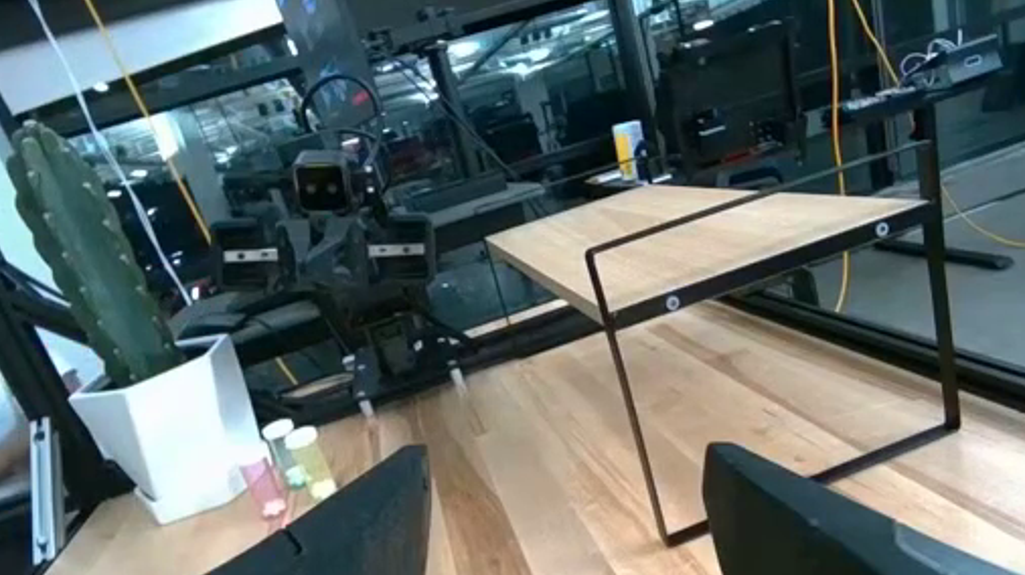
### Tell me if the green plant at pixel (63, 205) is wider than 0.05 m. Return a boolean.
true

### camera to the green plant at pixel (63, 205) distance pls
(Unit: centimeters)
51.9 cm

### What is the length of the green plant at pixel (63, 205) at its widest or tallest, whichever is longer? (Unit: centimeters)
22.2 cm

